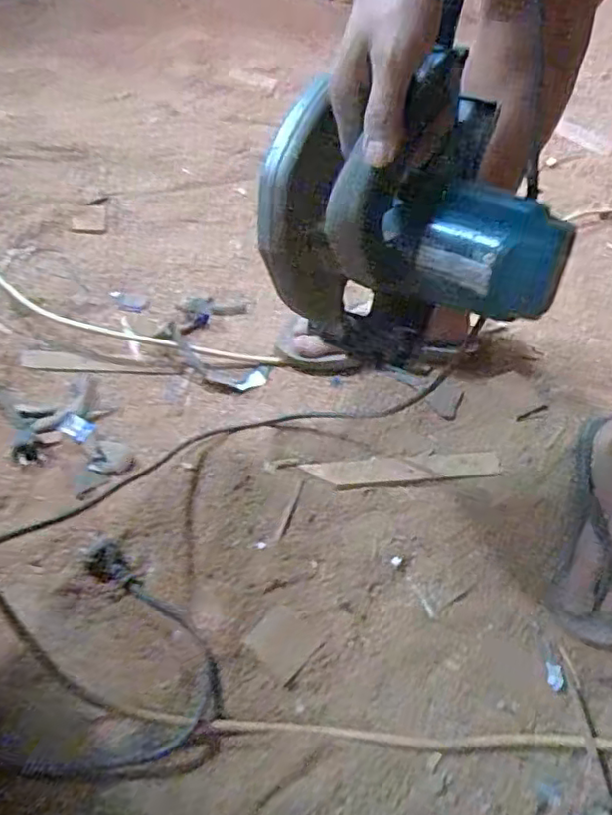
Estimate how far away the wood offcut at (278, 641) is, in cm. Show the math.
Endpoints: (309, 620), (266, 673)
Physical span ≈ 6.8 cm
Span in pixels = sqrt((309 - 266)^2 + (673 - 620)^2) = 68 px
Focal length ≈ 610 px
Depth = focal length * physical span / span in pixels = 610 * 6.8 / 68 = 61.0 cm
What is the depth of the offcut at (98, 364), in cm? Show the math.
Endpoints: (18, 359), (177, 372)
Physical span ≈ 20.6 cm
Span in pixels = sqrt((177 - 18)^2 + (372 - 359)^2) = 160 px
Depth = focal length * physical span / span in pixels = 610 * 20.6 / 160 = 78.5 cm
